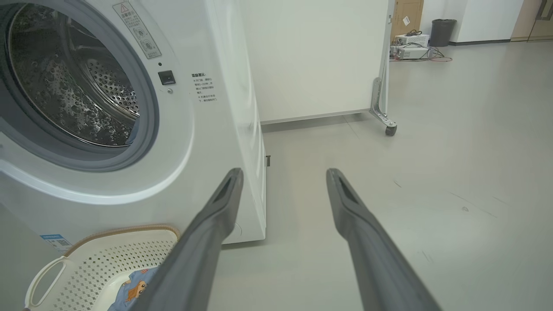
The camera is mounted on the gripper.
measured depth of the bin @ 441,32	117.6 inches
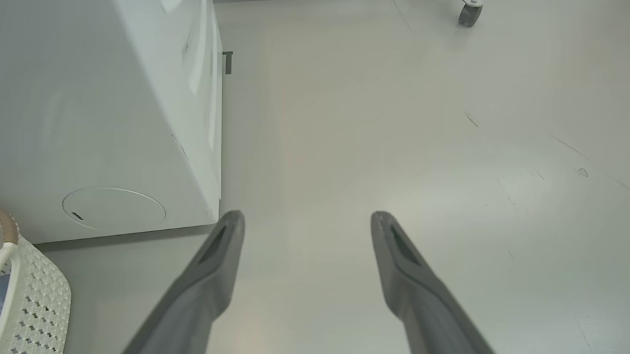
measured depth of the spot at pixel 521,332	15.4 inches
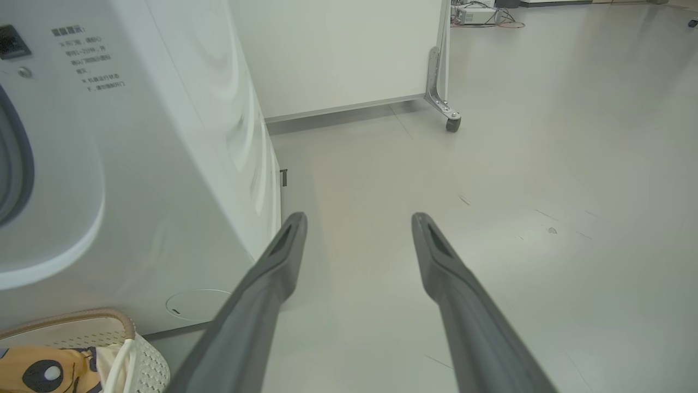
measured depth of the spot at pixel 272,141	39.5 inches
